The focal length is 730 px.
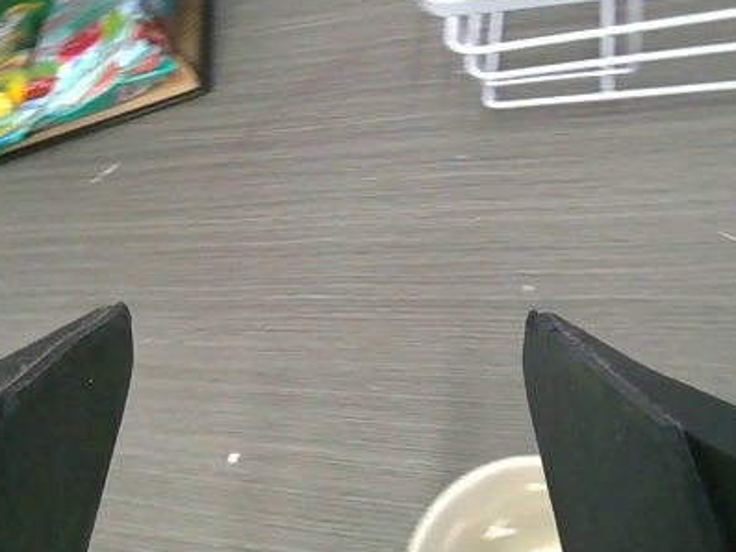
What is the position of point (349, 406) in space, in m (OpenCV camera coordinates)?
(-0.010, 0.064, 0.363)

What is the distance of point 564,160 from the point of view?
384 mm

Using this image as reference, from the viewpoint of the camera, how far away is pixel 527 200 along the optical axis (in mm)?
381

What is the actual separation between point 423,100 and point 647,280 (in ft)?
0.552

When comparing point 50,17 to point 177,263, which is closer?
point 177,263

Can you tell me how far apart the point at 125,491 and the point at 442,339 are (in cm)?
18.4

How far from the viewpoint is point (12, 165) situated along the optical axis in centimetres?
52.5

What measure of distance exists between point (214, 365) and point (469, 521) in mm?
199

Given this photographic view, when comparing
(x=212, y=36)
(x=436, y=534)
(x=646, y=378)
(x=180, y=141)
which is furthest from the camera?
(x=212, y=36)

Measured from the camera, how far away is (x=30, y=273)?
470mm

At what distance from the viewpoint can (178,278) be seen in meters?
0.430

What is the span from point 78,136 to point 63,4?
0.369 feet

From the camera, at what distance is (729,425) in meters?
0.089

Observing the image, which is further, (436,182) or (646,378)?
(436,182)

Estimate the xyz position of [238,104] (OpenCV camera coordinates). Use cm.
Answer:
(-8.7, -11.5, 47.8)

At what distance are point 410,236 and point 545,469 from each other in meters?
0.263

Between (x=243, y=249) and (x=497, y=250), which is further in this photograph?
(x=243, y=249)

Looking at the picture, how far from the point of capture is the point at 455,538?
0.237 m

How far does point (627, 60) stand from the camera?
1.297ft

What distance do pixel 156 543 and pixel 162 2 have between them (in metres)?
0.352

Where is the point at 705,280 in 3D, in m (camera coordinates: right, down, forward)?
(0.153, 0.002, 0.336)

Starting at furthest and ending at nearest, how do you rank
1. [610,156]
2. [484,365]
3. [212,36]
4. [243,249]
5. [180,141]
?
[212,36], [180,141], [243,249], [610,156], [484,365]

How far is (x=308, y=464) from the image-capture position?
14.03 inches
